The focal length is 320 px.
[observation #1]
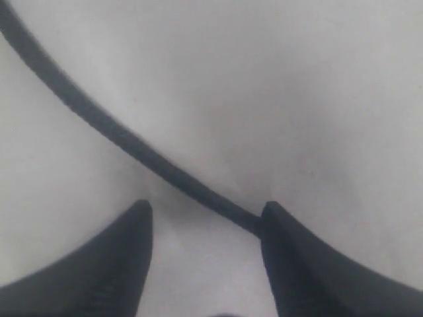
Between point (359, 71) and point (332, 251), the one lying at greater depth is point (359, 71).
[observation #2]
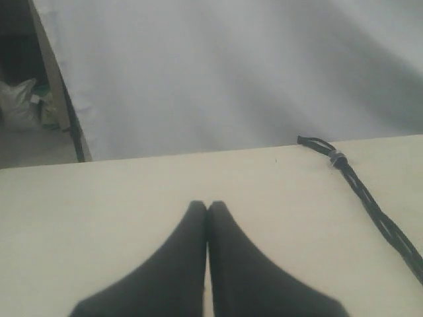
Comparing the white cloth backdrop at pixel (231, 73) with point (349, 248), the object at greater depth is the white cloth backdrop at pixel (231, 73).
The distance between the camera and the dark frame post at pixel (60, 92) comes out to 85cm.
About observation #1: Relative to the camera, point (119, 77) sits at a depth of 12cm.
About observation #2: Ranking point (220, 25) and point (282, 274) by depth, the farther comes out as point (220, 25).
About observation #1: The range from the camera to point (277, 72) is 12cm.
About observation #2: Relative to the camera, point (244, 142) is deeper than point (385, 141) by 20cm.
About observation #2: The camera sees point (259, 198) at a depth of 54cm.
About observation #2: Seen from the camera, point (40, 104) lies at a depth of 185cm.
